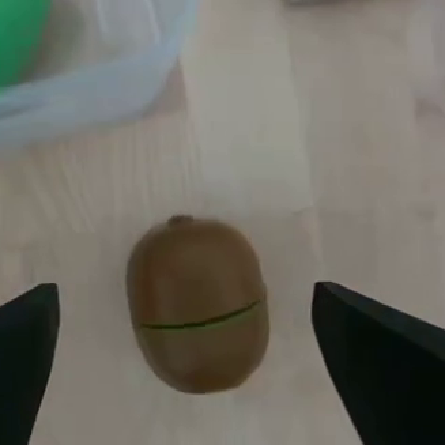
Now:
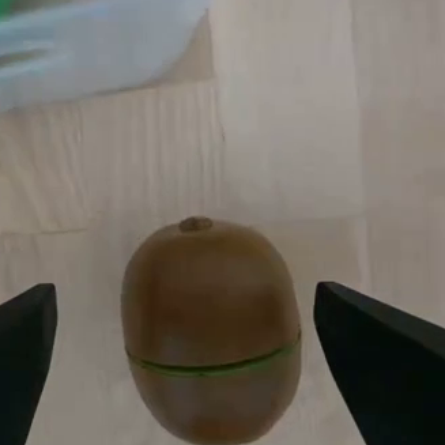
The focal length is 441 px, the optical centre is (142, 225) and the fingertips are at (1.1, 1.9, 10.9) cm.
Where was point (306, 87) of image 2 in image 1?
[261, 112]
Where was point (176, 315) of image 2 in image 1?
[169, 287]
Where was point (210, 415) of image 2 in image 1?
[199, 364]
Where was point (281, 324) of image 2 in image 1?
[247, 286]
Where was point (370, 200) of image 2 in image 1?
[317, 195]
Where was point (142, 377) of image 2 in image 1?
[144, 339]
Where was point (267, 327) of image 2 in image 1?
[241, 292]
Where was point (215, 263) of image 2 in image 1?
[197, 247]
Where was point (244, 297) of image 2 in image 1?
[221, 271]
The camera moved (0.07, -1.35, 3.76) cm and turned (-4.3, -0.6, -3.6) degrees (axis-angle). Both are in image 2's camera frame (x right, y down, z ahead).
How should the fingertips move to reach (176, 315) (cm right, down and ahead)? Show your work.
Match in image 1: (169, 287)
Lens distortion: small
Corrected for the turn = (169, 287) rotated by (4.3, 0.6, 3.6) degrees = (171, 255)
Disparity in y = 255 - 315 = -60 px
Pixels from centre = 255 - 225 = 30 px
Depth = (focal length · move down - pixels from centre · move ahead) / disparity = (441 · (-1.35) - 30 · 3.76) / (-60) = (-595.35 - 112.8) / (-60) = -708.15 / (-60) = 11.8 cm
Right of the camera = (x - centre x) · depth / focal length = (176 - 142) · 11.8 / 441 = 0.9 cm
Down from the camera = (y - centre y) · depth / focal length = (315 - 225) · 11.8 / 441 = 2.4 cm
From the fingertips = (right, down, depth) - fingertips = (0.9, 2.4, 11.8) - (1.1, 1.9, 10.9) = (-0.2, 0.5, 0.9) cm
Is that point where the fingertips would close? maybe
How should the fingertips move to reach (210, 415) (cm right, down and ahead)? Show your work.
Match in image 1: (199, 364)
Lens distortion: small
Corrected for the turn = (199, 364) rotated by (4.3, 0.6, 3.6) degrees = (195, 332)
Disparity in y = 332 - 415 = -83 px
Pixels from centre = 332 - 225 = 107 px
Depth = (focal length · move down - pixels from centre · move ahead) / disparity = (441 · (-1.35) - 107 · 3.76) / (-83) = (-595.35 - 402.32) / (-83) = -997.67 / (-83) = 12.0 cm
Right of the camera = (x - centre x) · depth / focal length = (210 - 142) · 12.0 / 441 = 1.9 cm
Down from the camera = (y - centre y) · depth / focal length = (415 - 225) · 12.0 / 441 = 5.2 cm
From the fingertips = (right, down, depth) - fingertips = (1.9, 5.2, 12.0) - (1.1, 1.9, 10.9) = (0.8, 3.3, 1.1) cm
Is that point where the fingertips would close? no
